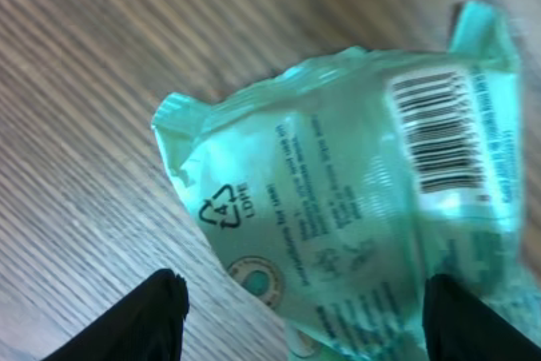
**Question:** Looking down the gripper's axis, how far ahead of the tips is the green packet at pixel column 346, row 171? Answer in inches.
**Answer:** 0.3in

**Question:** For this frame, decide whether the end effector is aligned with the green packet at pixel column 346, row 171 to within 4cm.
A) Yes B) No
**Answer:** A

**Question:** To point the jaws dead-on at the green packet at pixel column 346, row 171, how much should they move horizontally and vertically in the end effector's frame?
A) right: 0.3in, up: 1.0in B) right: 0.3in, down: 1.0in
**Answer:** A

